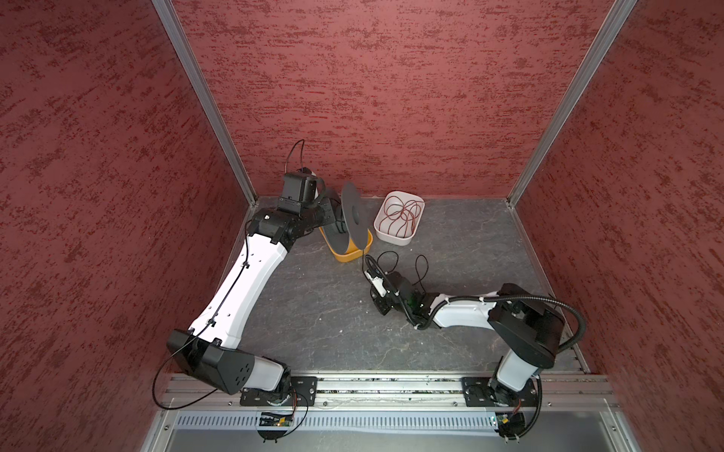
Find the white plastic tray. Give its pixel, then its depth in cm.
(399, 213), 117.9 cm
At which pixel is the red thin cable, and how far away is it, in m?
(401, 214), 1.175 m
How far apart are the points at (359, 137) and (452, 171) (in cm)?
42.1
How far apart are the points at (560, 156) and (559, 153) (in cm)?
1.5
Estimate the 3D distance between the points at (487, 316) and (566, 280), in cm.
63.0
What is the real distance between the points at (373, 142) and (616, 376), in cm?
102.7
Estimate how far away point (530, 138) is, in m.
1.03
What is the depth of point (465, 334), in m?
0.87
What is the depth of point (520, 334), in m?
0.46
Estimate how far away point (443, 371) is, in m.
0.81
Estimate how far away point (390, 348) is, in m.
0.84
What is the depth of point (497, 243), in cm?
108.9
